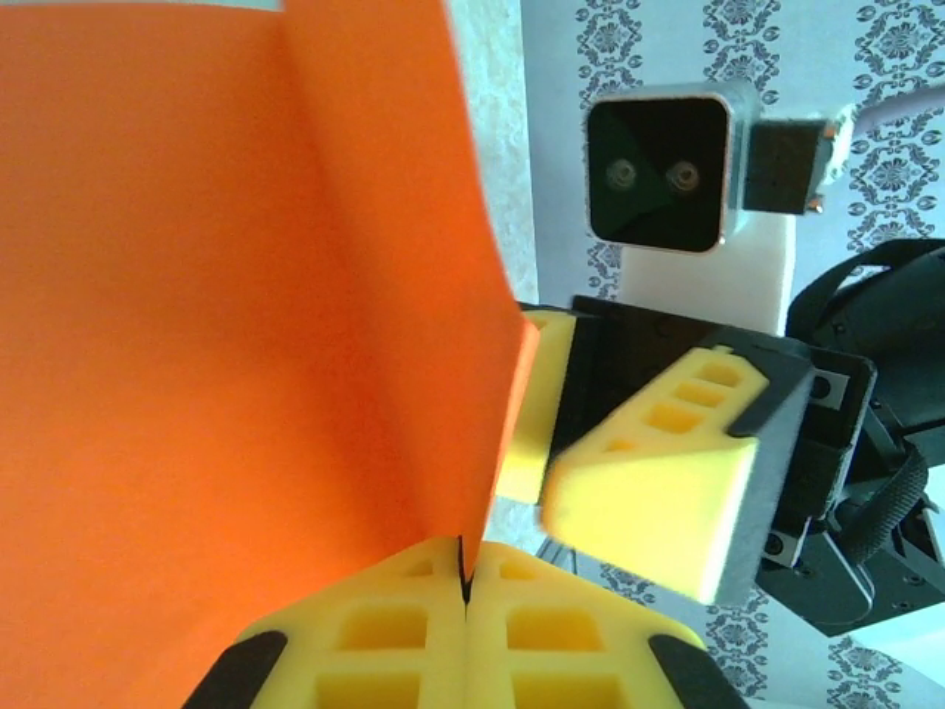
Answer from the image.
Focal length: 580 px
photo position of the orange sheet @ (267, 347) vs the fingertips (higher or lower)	higher
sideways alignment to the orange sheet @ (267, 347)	5.7 cm to the left
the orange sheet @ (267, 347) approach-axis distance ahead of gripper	8.0 cm
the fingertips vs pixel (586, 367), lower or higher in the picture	lower
